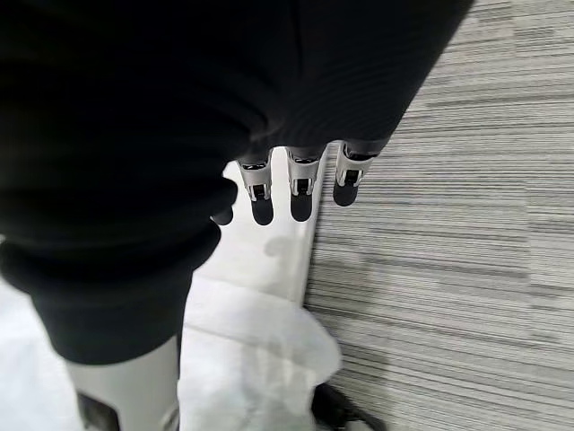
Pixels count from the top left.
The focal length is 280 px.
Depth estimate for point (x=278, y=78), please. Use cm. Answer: roughly 6.4 cm
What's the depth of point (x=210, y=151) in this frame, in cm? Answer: roughly 5.9 cm
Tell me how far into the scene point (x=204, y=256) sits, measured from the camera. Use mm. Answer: roughly 67 mm
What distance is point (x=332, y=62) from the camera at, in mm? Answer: roughly 66 mm
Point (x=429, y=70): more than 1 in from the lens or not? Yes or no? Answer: yes
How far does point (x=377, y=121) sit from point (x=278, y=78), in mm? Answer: roughly 44 mm
